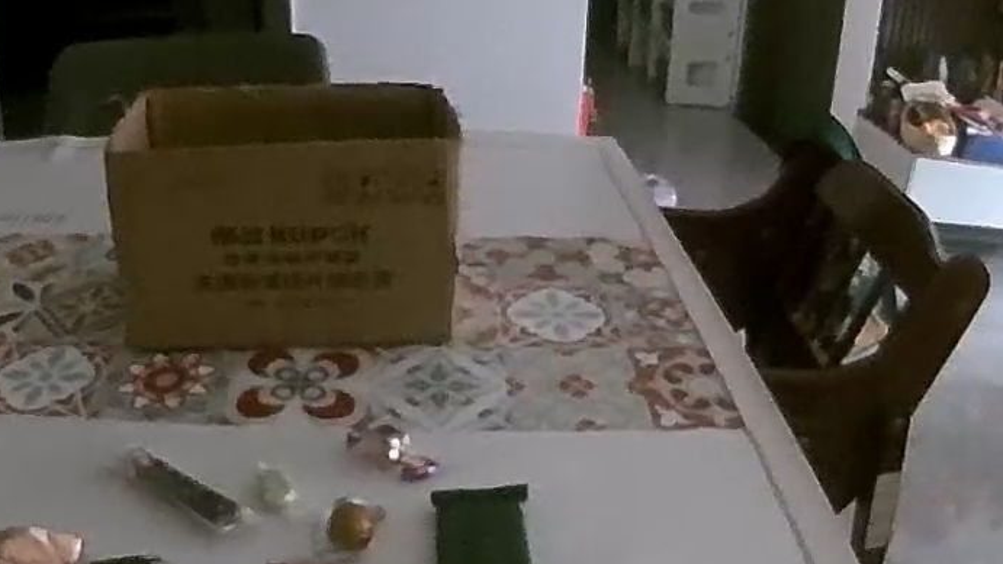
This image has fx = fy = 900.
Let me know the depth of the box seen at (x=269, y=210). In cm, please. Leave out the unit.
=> 56.1
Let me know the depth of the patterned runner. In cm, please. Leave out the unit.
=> 63.5
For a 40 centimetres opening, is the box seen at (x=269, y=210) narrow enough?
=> Yes
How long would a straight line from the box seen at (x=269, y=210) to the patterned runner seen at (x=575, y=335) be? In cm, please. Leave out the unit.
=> 23.6
